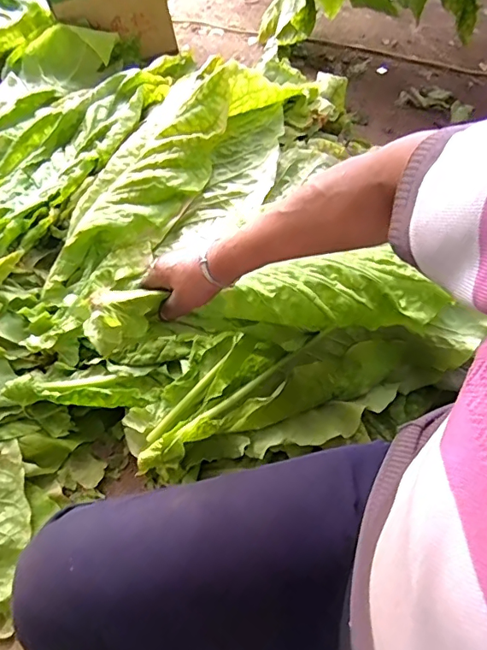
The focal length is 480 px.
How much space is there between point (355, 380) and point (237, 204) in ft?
1.300

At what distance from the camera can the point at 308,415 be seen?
0.724 metres

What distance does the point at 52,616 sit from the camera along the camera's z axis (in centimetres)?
38.1

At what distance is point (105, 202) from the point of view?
93.3cm

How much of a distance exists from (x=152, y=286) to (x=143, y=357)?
331mm

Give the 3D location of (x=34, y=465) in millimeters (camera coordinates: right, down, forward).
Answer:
(-361, 242, 854)

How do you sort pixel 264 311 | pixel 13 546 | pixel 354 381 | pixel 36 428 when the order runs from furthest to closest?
pixel 36 428 → pixel 13 546 → pixel 354 381 → pixel 264 311

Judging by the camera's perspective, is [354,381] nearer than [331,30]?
Yes

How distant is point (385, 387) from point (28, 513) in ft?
2.020

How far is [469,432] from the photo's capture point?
232 mm

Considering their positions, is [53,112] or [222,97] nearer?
[222,97]

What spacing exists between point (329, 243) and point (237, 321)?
212mm

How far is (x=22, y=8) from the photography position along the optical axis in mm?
1482

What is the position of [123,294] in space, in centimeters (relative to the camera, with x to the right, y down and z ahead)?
(-12.5, -3.2, 50.5)

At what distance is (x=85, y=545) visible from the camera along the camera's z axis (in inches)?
15.34

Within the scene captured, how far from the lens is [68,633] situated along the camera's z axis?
1.242 feet

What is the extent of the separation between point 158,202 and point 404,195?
659mm

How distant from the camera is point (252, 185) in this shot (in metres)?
0.897

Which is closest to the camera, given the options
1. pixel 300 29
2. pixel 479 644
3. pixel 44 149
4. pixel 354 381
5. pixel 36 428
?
pixel 479 644

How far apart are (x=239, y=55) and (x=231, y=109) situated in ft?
2.429

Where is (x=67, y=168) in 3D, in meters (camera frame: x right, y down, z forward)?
(-0.374, -0.332, 1.019)

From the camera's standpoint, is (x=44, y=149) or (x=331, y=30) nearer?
(x=44, y=149)

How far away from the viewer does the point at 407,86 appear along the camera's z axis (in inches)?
56.01
